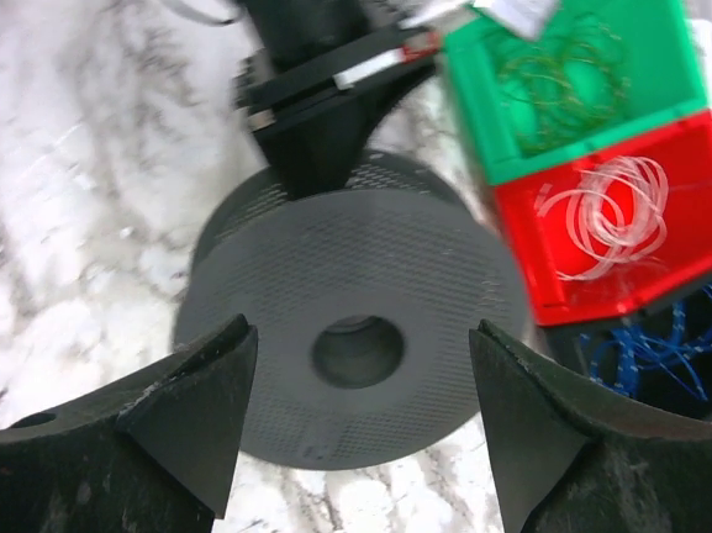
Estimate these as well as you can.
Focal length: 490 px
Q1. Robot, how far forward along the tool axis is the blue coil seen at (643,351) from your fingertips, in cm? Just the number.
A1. 14.7

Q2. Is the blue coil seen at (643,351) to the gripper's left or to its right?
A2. right

